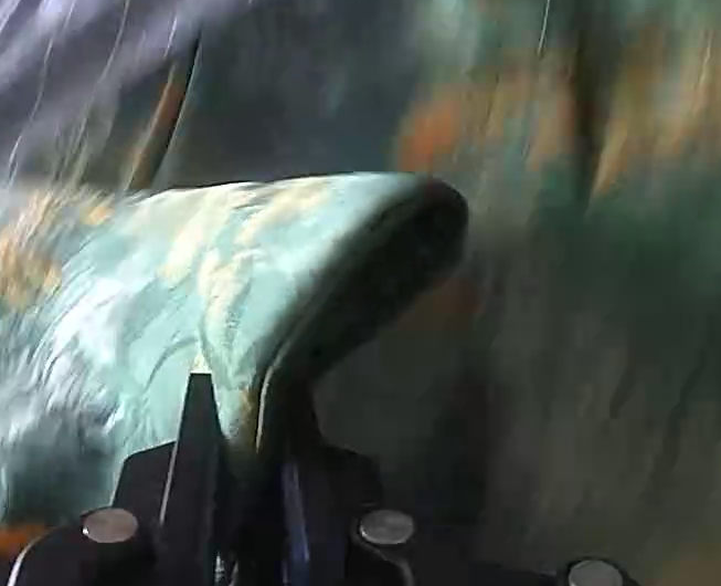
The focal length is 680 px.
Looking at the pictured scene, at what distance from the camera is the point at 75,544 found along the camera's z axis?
0.072 metres

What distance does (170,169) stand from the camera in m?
0.291

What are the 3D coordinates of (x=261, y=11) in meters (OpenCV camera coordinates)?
(-0.047, -0.139, 0.314)

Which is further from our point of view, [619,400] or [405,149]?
[405,149]

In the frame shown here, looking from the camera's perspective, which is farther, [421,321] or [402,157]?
[402,157]

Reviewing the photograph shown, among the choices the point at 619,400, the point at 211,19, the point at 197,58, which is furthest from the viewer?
the point at 211,19

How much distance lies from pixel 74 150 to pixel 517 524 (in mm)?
288

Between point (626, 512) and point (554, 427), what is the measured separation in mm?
31

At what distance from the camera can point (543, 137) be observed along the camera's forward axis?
0.236 m

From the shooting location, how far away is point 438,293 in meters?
0.209

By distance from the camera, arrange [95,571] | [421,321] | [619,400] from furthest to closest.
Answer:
[421,321]
[619,400]
[95,571]

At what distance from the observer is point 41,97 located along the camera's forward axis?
0.405 m

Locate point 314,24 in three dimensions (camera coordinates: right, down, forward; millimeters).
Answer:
(-20, -127, 304)

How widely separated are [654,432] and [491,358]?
52 millimetres

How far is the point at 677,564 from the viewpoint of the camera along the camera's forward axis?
5.50 inches

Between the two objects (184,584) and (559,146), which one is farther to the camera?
(559,146)

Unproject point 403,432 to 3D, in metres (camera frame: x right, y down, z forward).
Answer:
(0.013, 0.039, 0.188)

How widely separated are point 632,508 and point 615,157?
120mm

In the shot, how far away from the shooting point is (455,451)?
0.179m

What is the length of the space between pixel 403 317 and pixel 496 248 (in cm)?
3.8

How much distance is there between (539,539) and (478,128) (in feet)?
0.503

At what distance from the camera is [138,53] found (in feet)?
1.292

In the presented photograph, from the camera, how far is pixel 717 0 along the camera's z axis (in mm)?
225
